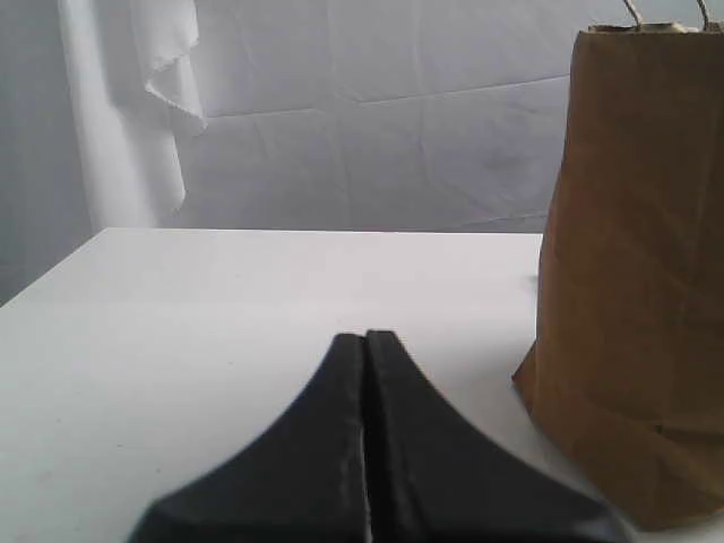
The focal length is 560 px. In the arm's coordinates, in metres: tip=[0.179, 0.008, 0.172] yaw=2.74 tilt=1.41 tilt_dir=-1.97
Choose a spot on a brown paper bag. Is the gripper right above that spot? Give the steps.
Brown paper bag: pixel (634, 284)
Going straight down, the gripper lands: below the picture
Error right in the picture ≈ 0.132 m
Error up in the picture ≈ 0.143 m
Picture right, in the arm's axes = (cos(yaw), sin(yaw)) = (cos(2.74), sin(2.74)) = (-0.920, 0.391)
Picture up, in the arm's axes = (-sin(yaw), cos(yaw)) = (-0.391, -0.920)
Move = error right × picture right + error up × picture up = 0.132 × (-0.920, 0.391) + 0.143 × (-0.391, -0.920) = (-0.177, -0.080) m
New position = tip + move = (0.179, 0.008) + (-0.177, -0.080) = (0.002, -0.072) m
Distance to move = √((-0.177)² + (-0.080)²) = 0.194 m
Lined up (within 0.02 m)? 0.194 ≥ 0.02, so no
